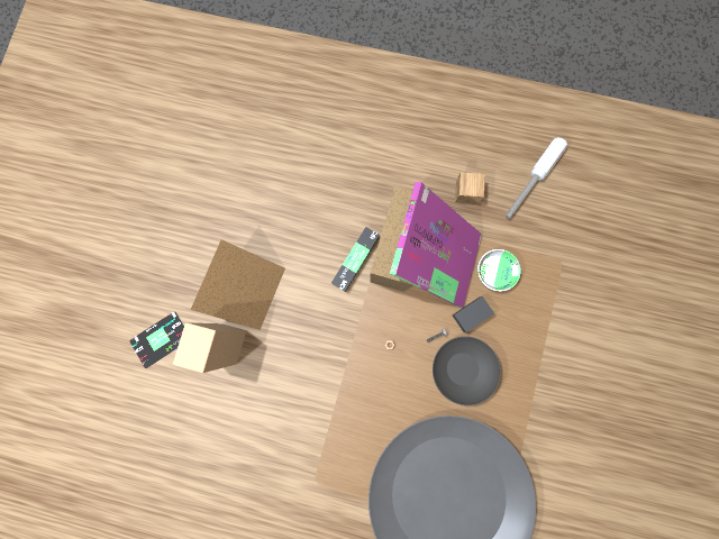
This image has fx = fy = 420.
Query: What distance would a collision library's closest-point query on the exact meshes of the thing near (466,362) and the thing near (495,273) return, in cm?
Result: 8 cm
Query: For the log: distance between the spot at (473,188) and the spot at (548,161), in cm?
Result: 14 cm
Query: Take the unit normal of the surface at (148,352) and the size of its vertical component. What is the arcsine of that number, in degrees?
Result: 90 degrees
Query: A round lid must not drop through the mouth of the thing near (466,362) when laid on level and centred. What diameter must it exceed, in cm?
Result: 10 cm
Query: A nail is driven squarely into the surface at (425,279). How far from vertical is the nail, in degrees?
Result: 52 degrees
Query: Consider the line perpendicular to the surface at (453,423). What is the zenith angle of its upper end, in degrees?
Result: 33 degrees
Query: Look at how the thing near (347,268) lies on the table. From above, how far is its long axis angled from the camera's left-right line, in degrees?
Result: 59 degrees
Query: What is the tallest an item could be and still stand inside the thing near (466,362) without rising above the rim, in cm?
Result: 2 cm
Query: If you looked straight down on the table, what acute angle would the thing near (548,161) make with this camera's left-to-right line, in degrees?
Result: 53 degrees
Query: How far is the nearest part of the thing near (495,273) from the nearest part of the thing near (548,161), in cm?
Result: 5 cm
